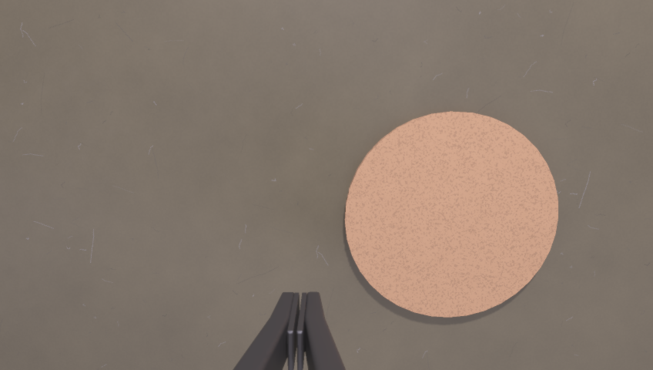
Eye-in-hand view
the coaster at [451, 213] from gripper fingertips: 78 millimeters
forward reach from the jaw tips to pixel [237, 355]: 47 millimeters
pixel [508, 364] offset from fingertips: right: 94 millimeters, then down: 49 millimeters, then forward: 44 millimeters
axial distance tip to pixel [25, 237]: 48 millimeters
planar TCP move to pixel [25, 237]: left: 128 millimeters, then up: 12 millimeters
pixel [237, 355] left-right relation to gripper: left
